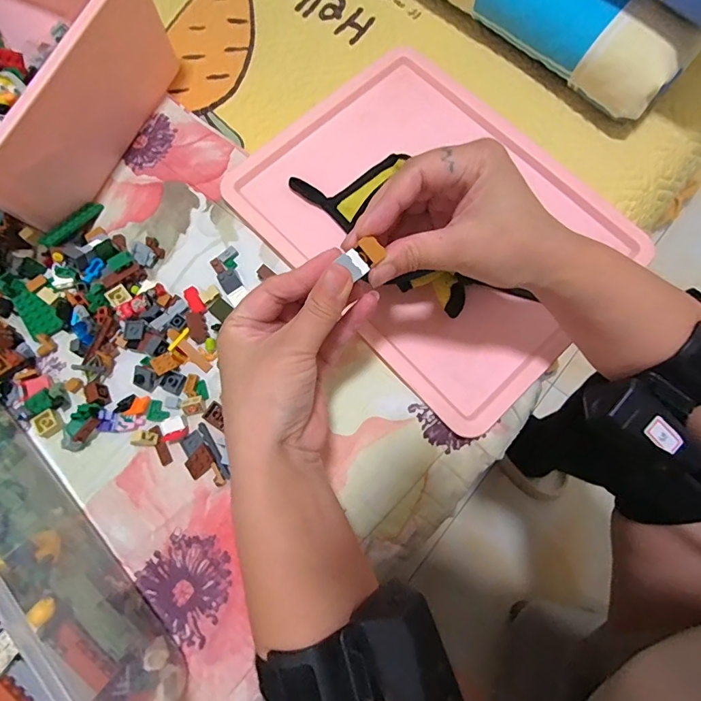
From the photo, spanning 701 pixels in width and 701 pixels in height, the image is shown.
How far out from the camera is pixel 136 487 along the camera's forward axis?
333mm

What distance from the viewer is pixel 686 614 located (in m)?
0.354

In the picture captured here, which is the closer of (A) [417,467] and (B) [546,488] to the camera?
(A) [417,467]

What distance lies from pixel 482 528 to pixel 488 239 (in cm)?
66.0

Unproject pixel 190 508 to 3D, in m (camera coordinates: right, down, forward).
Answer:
(-0.117, 0.116, 0.324)

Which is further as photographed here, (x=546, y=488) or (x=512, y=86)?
(x=546, y=488)

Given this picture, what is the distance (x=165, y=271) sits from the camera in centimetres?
37.9

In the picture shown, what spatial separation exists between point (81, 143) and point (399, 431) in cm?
36.4

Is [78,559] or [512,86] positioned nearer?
[78,559]

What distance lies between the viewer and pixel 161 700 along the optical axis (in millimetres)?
287

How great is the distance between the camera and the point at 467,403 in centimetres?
34.3

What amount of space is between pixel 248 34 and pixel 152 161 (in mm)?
173

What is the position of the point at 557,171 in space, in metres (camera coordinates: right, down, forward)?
(0.183, -0.158, 0.388)

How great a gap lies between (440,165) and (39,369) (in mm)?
352

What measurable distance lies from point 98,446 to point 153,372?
0.072 m

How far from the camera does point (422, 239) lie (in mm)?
251

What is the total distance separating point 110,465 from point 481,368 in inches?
11.80

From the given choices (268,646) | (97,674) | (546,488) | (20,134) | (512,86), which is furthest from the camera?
(546,488)

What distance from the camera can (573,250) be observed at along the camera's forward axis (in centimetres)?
24.9

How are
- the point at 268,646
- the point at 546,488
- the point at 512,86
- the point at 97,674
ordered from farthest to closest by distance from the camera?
the point at 546,488 → the point at 512,86 → the point at 97,674 → the point at 268,646

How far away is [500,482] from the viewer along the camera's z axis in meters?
0.777

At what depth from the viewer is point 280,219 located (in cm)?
38.2

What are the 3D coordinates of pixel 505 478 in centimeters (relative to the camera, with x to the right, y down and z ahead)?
(27.2, 22.5, 77.4)
